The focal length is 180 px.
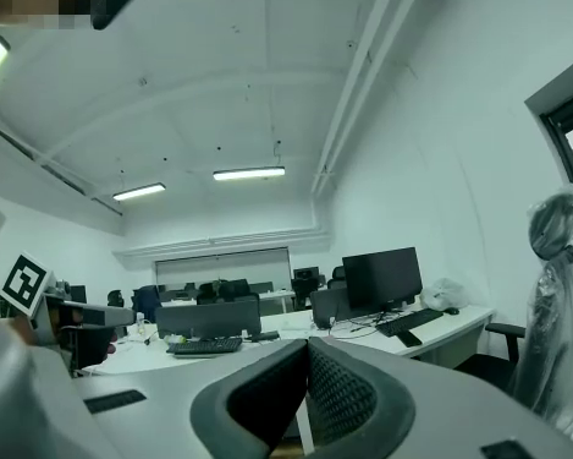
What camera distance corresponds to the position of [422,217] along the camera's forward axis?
1.348 metres

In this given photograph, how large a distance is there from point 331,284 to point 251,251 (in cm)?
273.5

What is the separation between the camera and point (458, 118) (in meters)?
0.833

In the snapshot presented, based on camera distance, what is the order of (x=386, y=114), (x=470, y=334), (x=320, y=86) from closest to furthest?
(x=470, y=334) → (x=386, y=114) → (x=320, y=86)

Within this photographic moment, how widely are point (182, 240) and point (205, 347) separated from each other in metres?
3.489

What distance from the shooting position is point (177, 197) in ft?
14.375

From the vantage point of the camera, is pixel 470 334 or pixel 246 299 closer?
pixel 470 334

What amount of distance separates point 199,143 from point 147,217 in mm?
2738

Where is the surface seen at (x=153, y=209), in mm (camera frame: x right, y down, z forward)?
(-3441, -549, 4332)

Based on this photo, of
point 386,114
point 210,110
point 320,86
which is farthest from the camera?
point 210,110

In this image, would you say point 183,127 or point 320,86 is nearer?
point 320,86

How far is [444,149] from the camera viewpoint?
1.021m

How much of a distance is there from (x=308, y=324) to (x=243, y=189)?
382.1 cm

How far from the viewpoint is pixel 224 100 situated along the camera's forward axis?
7.379 ft

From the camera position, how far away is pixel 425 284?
1.309m

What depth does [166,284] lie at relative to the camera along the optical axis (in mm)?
4297

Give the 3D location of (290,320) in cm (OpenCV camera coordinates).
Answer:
(1.9, 78.8, 149.5)

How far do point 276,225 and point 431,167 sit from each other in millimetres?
3373

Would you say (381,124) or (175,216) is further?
(175,216)

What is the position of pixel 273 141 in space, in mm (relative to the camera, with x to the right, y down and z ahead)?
(-255, -1532, 3098)

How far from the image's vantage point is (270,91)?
2176 mm

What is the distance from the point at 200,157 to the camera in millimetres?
3261

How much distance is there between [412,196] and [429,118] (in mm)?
699
